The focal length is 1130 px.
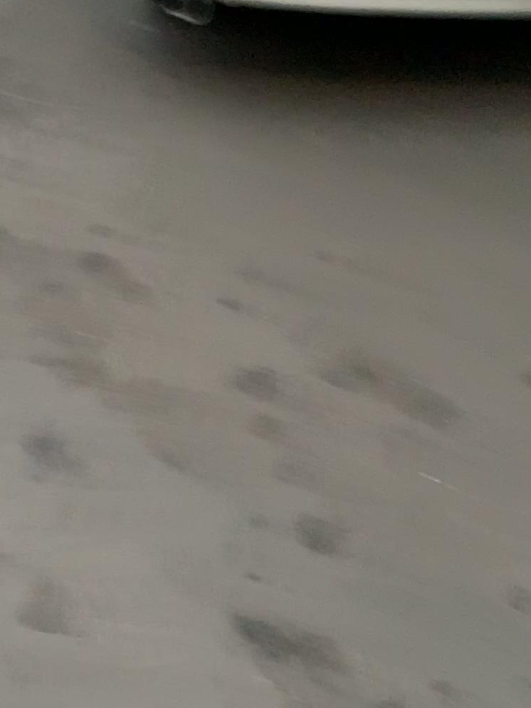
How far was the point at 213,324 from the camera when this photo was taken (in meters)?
2.19

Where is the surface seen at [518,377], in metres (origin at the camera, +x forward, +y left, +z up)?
(2.06, -0.45, -0.04)

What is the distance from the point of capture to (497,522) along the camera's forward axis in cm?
177

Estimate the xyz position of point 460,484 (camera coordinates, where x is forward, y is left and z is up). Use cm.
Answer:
(184, -31, -21)

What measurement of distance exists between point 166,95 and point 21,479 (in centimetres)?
150

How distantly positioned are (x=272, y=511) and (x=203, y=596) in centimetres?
20

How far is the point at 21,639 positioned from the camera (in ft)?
5.24

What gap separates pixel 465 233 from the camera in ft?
8.00

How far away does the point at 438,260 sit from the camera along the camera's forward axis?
2357mm

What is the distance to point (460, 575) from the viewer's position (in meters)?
1.69

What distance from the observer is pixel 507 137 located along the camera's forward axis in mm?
2800

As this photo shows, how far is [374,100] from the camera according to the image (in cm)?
299

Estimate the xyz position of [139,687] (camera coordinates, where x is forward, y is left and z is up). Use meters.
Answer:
(1.53, 0.17, -0.45)

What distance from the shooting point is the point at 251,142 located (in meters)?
2.79
